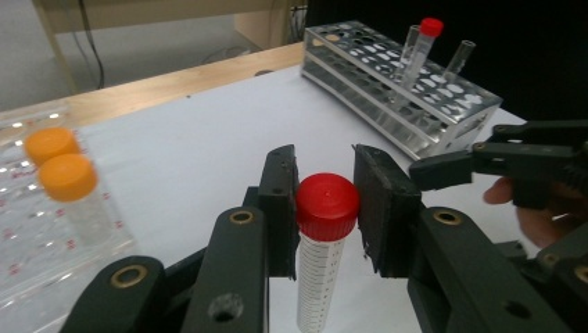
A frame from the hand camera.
The distance separating the spot at pixel <93, 67> and the red cap near <327, 204> is roughly 189 cm.
Of the red cap near <327, 204> and the spot at pixel <509, 138>, the more distant from the viewpoint is the spot at pixel <509, 138>.
By my estimate, the spot at pixel <508, 222> is 30 cm from the camera.
Looking through the camera, the spot at pixel <207, 54> is about 191 cm away.
